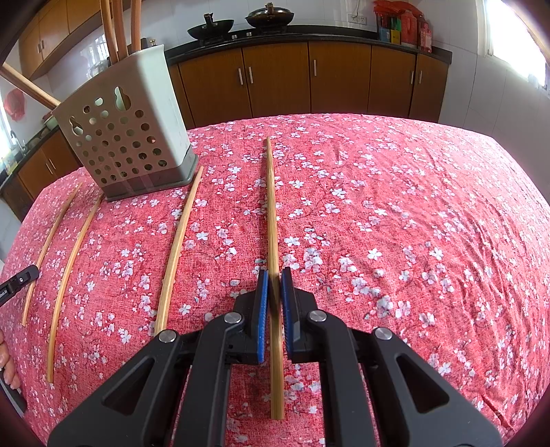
Compute the depth of the spot at (191, 109) in camera coordinates. Answer in centimeters. 110.7 centimeters from the camera.
Does the holder at (127, 138) or the spot at (444, 167) sit farther from the camera? The spot at (444, 167) is further away.
Tell me the distance between the holder at (127, 138) and the spot at (444, 167). Answer in centimeters. 35.5 centimeters
Range to the spot at (249, 109) (centimeters)? That's 118.0 centimeters.
